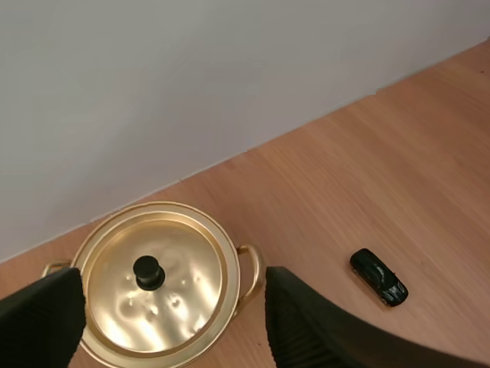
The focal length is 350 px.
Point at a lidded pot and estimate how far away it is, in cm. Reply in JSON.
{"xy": [187, 347], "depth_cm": 30.2}
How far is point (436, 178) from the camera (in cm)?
46.2
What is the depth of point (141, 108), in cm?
36.6
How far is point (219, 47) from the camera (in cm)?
35.4
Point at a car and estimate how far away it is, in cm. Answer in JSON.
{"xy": [380, 278], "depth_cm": 37.5}
